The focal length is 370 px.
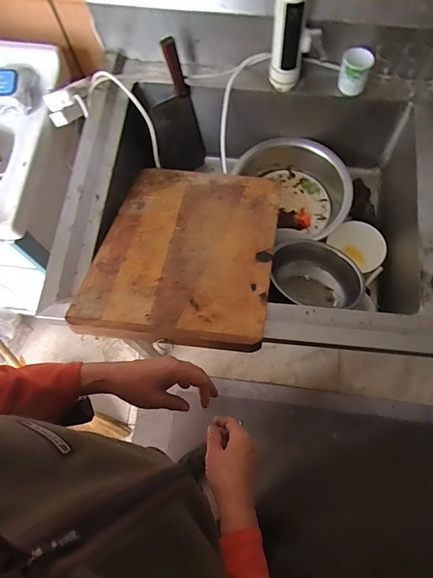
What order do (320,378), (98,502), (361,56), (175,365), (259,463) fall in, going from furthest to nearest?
1. (320,378)
2. (259,463)
3. (361,56)
4. (175,365)
5. (98,502)

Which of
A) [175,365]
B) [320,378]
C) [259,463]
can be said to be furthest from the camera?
[320,378]

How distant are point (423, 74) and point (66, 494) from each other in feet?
3.422

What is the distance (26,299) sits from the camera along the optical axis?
4.422 feet

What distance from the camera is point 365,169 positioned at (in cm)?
109.6

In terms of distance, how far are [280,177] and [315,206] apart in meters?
0.130

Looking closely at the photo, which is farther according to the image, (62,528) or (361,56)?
(361,56)

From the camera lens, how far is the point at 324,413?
1329mm

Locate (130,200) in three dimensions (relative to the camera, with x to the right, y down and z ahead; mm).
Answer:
(-188, -190, 895)

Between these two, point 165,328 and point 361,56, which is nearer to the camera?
point 165,328

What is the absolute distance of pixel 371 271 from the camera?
887mm

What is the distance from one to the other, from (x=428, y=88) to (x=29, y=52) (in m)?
0.951

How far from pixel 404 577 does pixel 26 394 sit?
1504 mm

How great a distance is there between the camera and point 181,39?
3.095 ft

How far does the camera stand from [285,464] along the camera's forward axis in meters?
1.327

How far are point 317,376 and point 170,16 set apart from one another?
47.18 inches

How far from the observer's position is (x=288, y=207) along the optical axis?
1.051 m

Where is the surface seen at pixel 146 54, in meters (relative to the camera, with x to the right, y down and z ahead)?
(-0.160, -0.548, 1.004)

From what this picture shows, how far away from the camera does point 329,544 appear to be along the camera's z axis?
1.284 metres

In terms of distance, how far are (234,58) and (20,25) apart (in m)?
0.591

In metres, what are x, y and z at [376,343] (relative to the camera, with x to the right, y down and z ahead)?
(0.295, 0.102, 0.648)

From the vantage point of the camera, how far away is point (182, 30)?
922 millimetres
